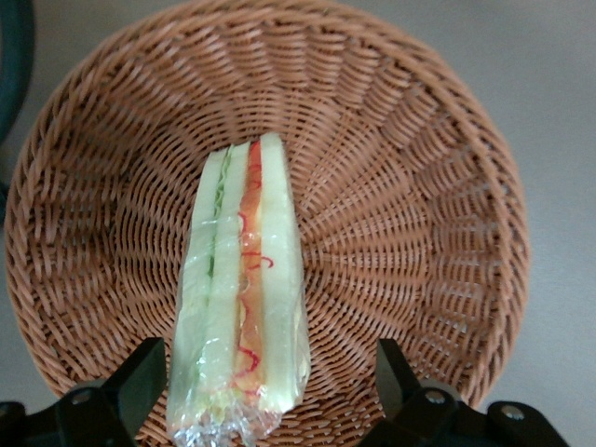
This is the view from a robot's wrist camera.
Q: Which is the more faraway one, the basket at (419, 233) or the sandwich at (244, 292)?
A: basket
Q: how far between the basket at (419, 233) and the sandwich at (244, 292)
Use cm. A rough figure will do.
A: 13
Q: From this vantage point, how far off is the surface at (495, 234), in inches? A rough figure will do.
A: 8
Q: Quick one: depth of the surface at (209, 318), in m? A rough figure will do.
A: 0.14
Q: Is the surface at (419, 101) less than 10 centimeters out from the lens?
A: no
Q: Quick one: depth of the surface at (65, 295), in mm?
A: 227
